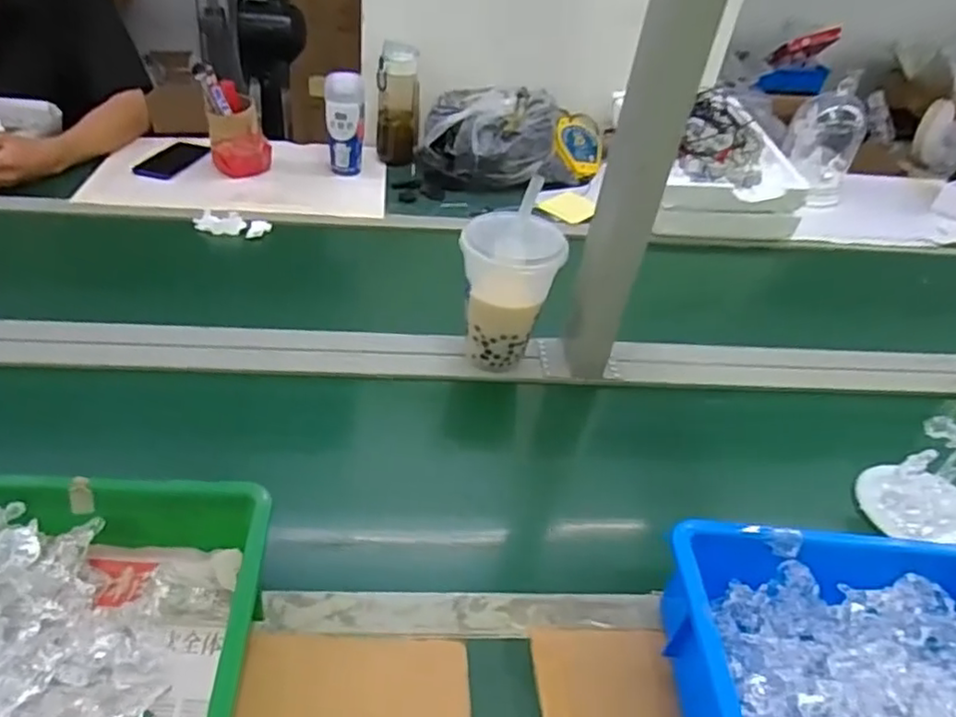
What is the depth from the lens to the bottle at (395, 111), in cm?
119.8
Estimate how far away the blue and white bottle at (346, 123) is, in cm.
116.6
